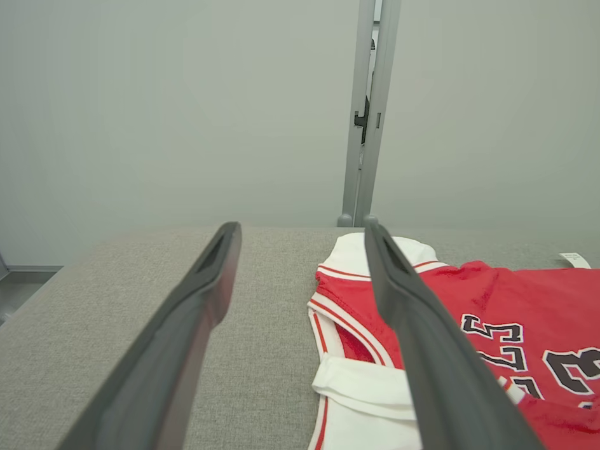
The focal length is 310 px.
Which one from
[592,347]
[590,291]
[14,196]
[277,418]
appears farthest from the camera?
[14,196]

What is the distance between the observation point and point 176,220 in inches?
32.41

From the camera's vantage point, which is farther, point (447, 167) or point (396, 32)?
point (447, 167)

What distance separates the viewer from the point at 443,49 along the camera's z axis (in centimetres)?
64.4

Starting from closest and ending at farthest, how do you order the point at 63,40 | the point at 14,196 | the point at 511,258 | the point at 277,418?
the point at 277,418, the point at 511,258, the point at 63,40, the point at 14,196

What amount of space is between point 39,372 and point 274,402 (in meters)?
0.213

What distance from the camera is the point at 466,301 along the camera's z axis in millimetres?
320

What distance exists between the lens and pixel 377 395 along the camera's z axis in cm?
23.4

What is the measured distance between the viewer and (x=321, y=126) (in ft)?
2.366

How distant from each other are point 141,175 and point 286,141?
0.373 m

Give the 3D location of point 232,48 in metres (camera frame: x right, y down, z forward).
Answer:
(-0.142, -0.373, 0.636)

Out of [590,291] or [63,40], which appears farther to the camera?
[63,40]

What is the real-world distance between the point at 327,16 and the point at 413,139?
332mm

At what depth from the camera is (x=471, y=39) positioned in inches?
24.99

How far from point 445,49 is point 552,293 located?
1.769 ft

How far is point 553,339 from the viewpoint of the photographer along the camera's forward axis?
11.68 inches

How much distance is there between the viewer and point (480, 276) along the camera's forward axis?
0.356 meters

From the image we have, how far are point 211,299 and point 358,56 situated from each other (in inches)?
27.72

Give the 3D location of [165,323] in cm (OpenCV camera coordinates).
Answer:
(-3.0, 2.2, 6.8)

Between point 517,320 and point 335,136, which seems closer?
point 517,320

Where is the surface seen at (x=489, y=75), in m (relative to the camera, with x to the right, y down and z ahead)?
(0.416, -0.328, 0.669)

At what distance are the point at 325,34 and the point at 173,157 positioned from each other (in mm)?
442

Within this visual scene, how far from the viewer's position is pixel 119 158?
2.421ft
